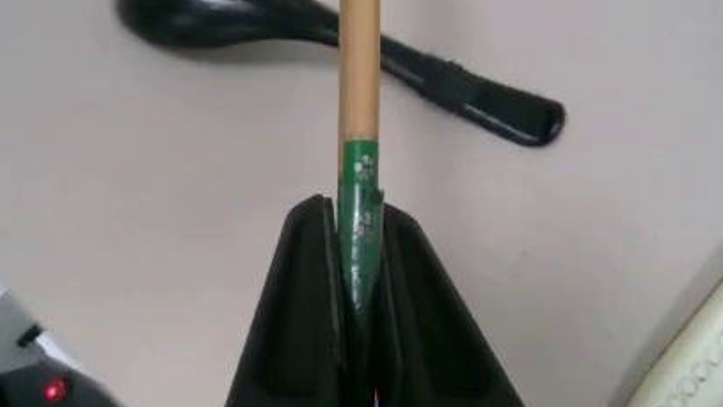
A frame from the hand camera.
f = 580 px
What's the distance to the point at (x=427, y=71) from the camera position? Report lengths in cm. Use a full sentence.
From where the picture was taken, the point at (x=427, y=71) is about 21.5 centimeters away.
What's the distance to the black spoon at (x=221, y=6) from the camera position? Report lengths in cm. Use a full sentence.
From where the picture was taken, the black spoon at (x=221, y=6) is about 19.4 centimeters away.
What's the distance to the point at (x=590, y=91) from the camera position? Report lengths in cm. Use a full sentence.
From where the picture was taken, the point at (x=590, y=91) is about 25.1 centimeters away.
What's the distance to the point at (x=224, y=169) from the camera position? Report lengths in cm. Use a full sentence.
From where the picture was taken, the point at (x=224, y=169) is about 21.0 centimeters away.
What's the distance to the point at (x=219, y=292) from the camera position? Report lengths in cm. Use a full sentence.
From where the picture was taken, the point at (x=219, y=292) is about 20.1 centimeters away.
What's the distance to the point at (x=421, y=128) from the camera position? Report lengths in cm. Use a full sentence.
From where the picture was taken, the point at (x=421, y=128) is about 23.0 centimeters away.
